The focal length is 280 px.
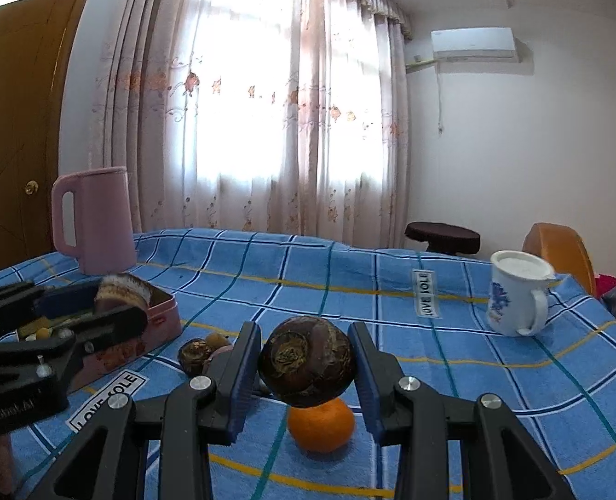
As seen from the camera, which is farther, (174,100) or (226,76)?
(226,76)

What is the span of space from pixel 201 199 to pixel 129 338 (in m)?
1.210

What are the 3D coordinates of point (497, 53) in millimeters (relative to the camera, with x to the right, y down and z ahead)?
(1596, -1647, 1516)

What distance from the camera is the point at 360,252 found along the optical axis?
466 millimetres

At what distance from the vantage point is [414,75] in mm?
2214

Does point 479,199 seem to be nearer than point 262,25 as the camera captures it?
No

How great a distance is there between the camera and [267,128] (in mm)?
1394

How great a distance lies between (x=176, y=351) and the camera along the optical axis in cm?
27.0

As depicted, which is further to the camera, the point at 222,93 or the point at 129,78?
the point at 222,93

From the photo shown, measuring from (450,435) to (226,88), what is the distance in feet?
4.763

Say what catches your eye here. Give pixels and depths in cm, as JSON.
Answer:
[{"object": "dark brown round fruit", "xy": [307, 366], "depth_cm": 9.3}, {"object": "orange", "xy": [320, 425], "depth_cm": 16.1}]

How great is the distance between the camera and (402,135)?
2.238 m

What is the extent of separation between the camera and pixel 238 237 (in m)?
0.535

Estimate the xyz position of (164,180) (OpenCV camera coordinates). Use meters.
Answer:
(-0.607, -0.297, 1.061)

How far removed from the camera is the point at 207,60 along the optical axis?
1044 millimetres

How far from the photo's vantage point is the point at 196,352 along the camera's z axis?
0.235 meters

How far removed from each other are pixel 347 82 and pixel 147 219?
1.563m

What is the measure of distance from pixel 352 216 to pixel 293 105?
923mm
